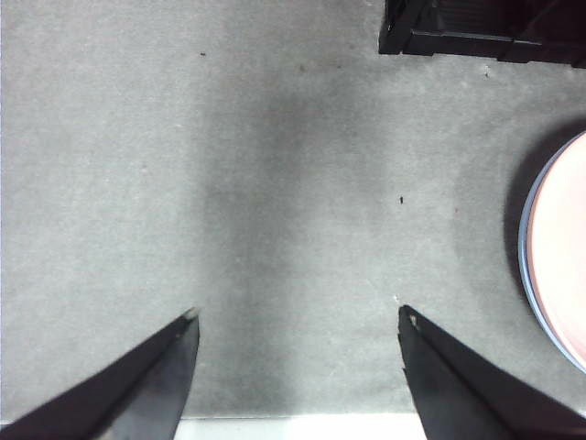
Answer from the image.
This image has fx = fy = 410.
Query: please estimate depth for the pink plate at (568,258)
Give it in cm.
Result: 31.3 centimeters.
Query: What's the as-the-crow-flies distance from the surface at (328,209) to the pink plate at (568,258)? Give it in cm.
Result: 18.3 centimeters.
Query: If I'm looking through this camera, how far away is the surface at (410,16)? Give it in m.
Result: 0.277 meters.
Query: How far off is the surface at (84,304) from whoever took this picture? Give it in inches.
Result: 11.2 inches.
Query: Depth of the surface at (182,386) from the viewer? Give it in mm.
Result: 108 millimeters.
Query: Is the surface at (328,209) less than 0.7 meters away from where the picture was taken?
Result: Yep.
